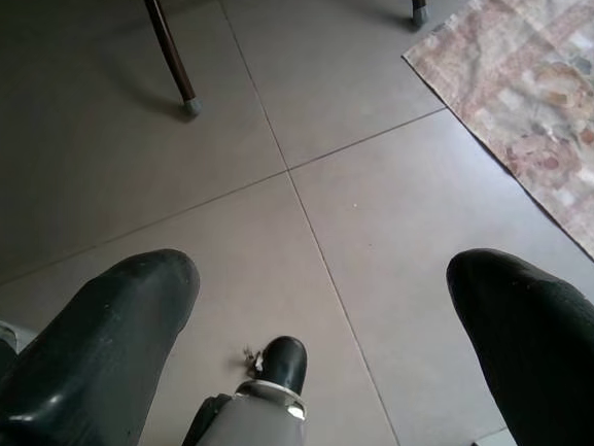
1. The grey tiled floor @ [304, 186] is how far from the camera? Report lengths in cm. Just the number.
70.6
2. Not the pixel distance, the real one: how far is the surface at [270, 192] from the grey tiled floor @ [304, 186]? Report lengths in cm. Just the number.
5.9
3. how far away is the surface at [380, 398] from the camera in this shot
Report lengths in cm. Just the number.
64.5
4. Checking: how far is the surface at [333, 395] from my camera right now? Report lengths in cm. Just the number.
65.0
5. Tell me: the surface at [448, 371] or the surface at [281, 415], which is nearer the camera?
surface at [281, 415]
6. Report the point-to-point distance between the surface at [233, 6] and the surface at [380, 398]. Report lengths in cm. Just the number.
74.5
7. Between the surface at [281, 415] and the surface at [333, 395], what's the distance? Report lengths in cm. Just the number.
38.0
